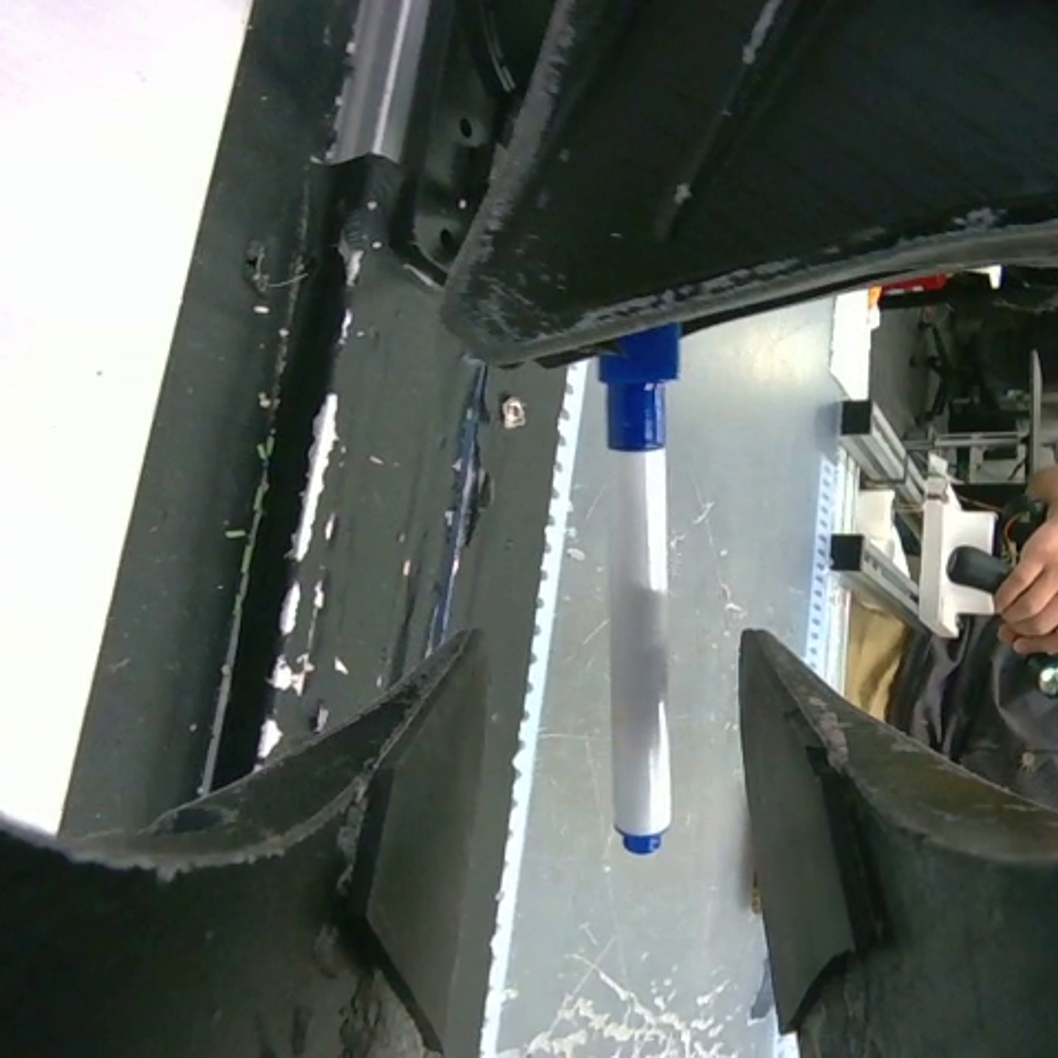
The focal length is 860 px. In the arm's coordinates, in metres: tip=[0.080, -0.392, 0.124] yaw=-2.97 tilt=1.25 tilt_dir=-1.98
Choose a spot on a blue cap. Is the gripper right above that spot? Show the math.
Blue cap: at (638, 843)
Spot straight below the gripper: (185, 616)
Gap right in the image ~ 0.001 m
Gap up in the image ~ -0.035 m
Image right, in the arm's axes = (cos(yaw), sin(yaw)) = (cos(-2.97), sin(-2.97)) = (-0.985, -0.171)
Image up, in the arm's axes = (-sin(yaw), cos(yaw)) = (0.171, -0.985)
Move = gap right * image right + gap up * image up = 0.001 * (-0.985, -0.171) + (-0.035) * (0.171, -0.985) = (-0.007, 0.034) m
Target = tip + move = (0.080, -0.392) + (-0.007, 0.034) = (0.073, -0.358) m
Distance to move = sqrt((-0.007)**2 + 0.034**2) = 0.035 m
Lined up (within 0.02 m)? 0.035 >= 0.02, so no
